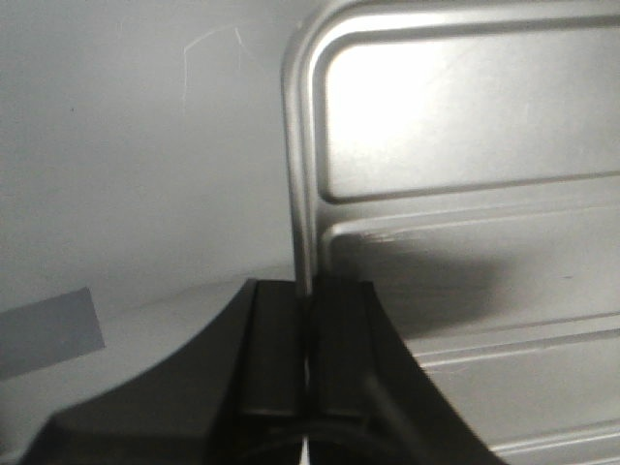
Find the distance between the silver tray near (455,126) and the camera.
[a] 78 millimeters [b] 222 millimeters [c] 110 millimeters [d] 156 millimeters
[c]
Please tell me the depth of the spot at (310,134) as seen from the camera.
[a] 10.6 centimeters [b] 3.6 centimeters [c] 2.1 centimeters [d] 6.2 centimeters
[a]
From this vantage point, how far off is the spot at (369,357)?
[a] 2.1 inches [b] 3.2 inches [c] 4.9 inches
[b]
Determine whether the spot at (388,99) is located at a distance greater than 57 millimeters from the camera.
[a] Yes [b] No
[a]
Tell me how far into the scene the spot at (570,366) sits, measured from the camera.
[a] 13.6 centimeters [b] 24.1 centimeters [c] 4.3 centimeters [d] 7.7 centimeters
[a]
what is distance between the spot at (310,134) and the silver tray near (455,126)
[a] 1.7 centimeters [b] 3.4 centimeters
[b]
